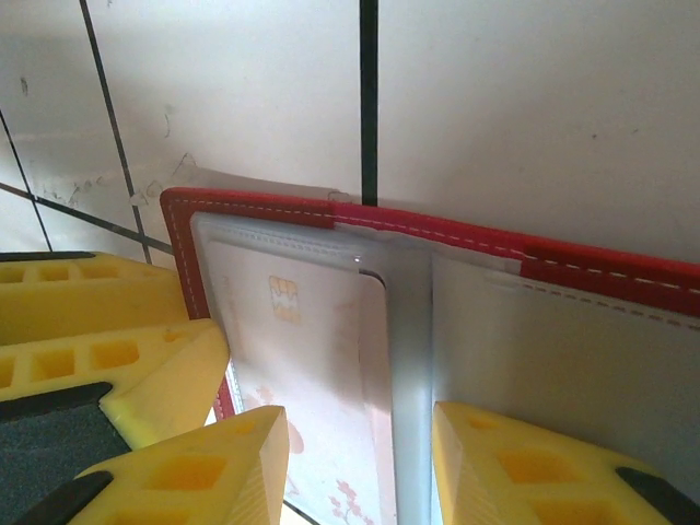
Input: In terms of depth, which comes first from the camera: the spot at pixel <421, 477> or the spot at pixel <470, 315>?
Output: the spot at pixel <470, 315>
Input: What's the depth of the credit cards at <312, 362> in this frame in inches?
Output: 4.1in
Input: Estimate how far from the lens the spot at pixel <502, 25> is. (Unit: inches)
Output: 2.5in
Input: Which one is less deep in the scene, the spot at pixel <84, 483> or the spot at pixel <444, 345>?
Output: the spot at pixel <84, 483>
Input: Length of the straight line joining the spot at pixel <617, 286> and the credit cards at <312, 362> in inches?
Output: 2.6in
